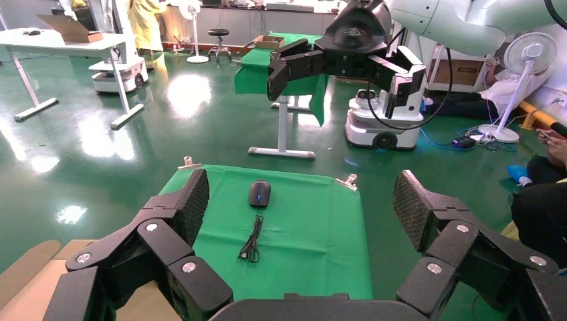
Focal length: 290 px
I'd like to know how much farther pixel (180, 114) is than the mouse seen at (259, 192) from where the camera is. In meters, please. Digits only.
2.12

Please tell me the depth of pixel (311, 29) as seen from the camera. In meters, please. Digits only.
4.42

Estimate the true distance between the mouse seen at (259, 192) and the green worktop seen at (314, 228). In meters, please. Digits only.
0.18

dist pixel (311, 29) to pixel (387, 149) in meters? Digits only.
2.81

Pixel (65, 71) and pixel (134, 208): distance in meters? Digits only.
3.30

